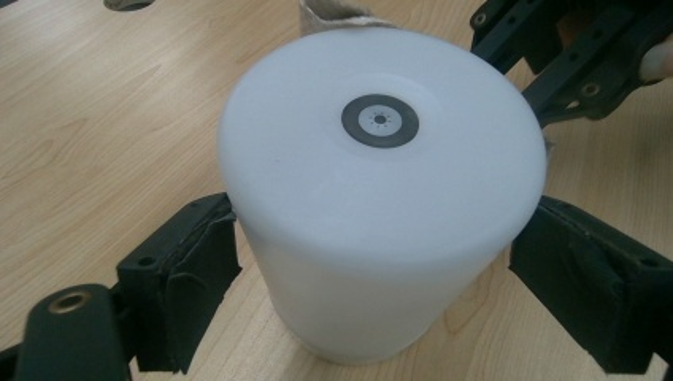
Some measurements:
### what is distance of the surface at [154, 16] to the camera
Approximately 12.7 inches.

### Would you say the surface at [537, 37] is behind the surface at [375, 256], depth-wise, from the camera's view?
Yes.

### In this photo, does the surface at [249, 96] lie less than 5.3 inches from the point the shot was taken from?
Yes.

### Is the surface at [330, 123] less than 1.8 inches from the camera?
No.

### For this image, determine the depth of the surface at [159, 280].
Approximately 2.5 inches.

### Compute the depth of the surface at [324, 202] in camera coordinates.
Approximately 2.4 inches.

